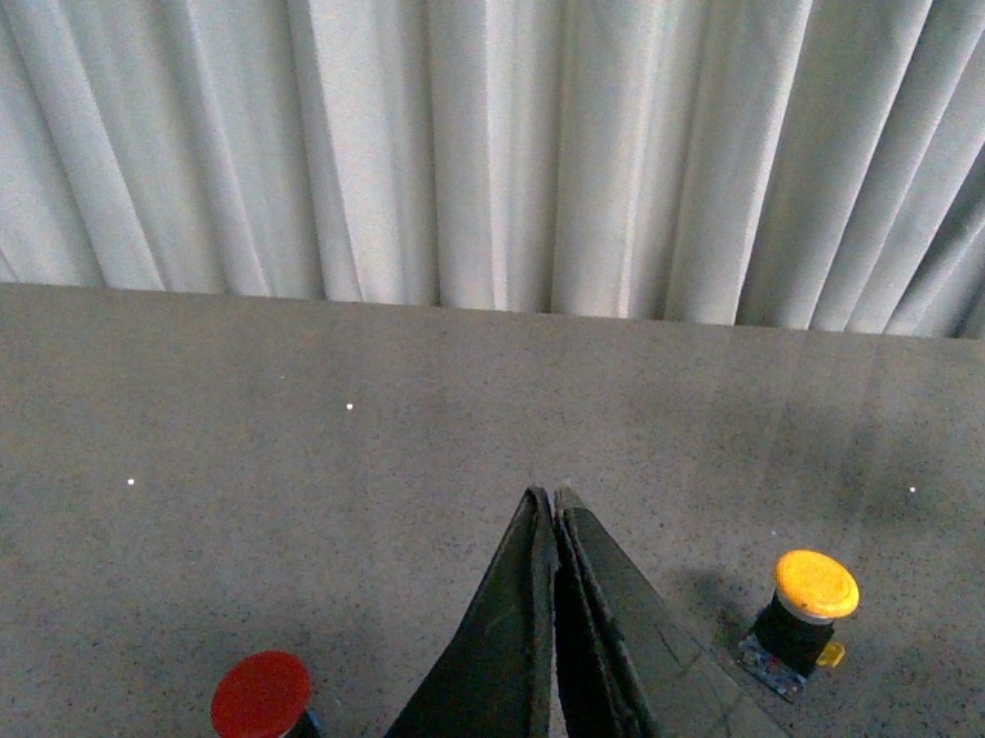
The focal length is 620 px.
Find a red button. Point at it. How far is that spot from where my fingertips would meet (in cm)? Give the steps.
Where the fingertips would meet: at (545, 507), depth ≈ 10.2 cm
Red button: at (263, 694), depth ≈ 23.2 cm
Forward = object depth - fingertip depth = 23.2 - 10.2 = 13.0 cm
Right of the fingertips ≈ -9.6 cm
Down from the fingertips ≈ 9.9 cm
Total distance = √(forward² + right² + down²) = √(13.0² + (-9.6)² + 9.9²) = 19.0 cm
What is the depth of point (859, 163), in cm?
56.5
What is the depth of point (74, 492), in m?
0.438
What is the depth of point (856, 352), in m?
0.648
